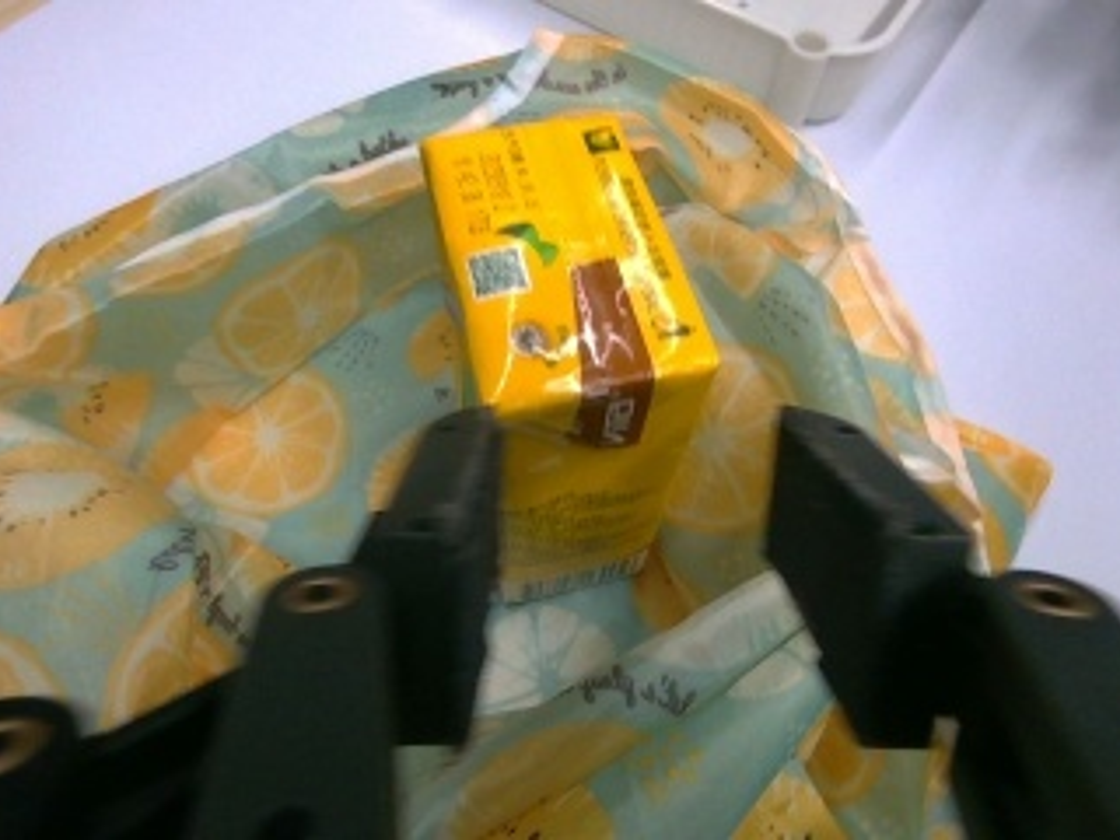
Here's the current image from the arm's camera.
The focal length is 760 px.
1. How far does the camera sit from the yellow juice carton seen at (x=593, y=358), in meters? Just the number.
0.122
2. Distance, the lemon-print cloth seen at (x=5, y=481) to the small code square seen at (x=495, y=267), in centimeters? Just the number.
11.5
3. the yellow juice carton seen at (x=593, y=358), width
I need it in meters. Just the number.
0.039
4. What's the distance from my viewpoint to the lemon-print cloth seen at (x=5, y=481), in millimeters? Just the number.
156
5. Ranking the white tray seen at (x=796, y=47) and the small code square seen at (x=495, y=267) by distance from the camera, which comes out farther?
white tray
